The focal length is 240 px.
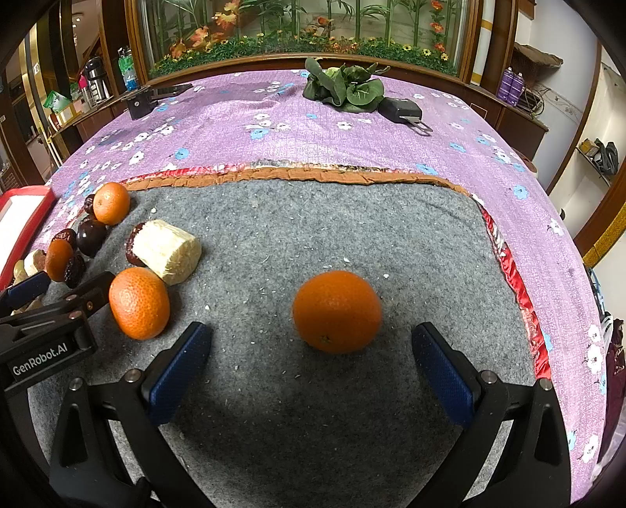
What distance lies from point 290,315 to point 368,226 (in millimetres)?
74

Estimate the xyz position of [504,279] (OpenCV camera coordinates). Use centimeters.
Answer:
(13.0, 1.4, 12.1)

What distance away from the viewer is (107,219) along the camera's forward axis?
137 millimetres

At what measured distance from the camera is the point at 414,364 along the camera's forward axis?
9.9 cm

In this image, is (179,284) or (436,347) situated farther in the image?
(179,284)

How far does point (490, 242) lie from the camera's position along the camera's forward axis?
0.442 ft

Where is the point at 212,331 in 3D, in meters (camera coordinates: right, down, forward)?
(-0.048, 0.037, 0.109)

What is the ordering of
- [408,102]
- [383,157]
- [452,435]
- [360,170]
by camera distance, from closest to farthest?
[452,435], [360,170], [383,157], [408,102]

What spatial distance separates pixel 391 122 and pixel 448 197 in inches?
6.94

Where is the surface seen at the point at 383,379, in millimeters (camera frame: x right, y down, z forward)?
(33, 55, 96)

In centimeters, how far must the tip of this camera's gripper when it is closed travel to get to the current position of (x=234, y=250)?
6.2

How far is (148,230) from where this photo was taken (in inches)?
4.50

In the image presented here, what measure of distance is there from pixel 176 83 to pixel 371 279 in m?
1.450

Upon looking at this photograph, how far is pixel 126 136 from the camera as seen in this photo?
293mm

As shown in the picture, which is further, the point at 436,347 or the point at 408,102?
the point at 408,102

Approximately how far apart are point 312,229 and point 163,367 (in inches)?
4.37

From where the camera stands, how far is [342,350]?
0.295ft

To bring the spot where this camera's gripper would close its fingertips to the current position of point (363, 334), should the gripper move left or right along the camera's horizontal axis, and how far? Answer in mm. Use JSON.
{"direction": "right", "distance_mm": 19}

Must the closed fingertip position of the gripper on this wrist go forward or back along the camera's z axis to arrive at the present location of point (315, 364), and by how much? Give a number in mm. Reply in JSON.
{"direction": "back", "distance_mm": 28}

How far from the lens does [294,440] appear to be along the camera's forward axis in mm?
80

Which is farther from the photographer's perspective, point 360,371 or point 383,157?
point 383,157

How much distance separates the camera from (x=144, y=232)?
11.4 centimetres

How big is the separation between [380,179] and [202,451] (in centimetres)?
19.5

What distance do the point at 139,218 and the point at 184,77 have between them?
4.250ft

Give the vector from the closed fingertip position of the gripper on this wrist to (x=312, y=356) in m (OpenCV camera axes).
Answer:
(0.000, 0.008, -0.026)

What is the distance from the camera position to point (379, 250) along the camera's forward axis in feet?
0.450

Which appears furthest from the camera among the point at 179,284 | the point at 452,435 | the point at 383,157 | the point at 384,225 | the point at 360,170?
the point at 383,157
